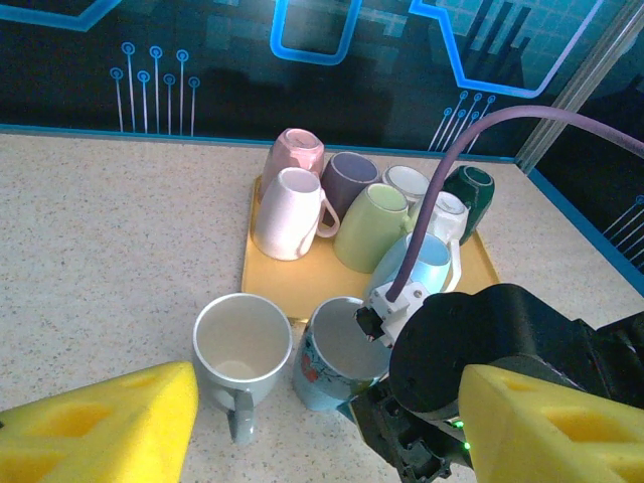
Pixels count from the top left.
If the hand keeps moving straight where it points, how far until the fingertips are level with the tray @ 303,287? No need to be exact.
Answer:
About 35 centimeters
How far is the fingertip position from the blue mug @ 336,352? No need to be exact.
Answer:
About 25 centimeters
Would moving the gripper 10 centimeters in its pointing direction leave it still before the white mug @ 242,347? Write 1 for yes and 0 for no.
Answer:
1
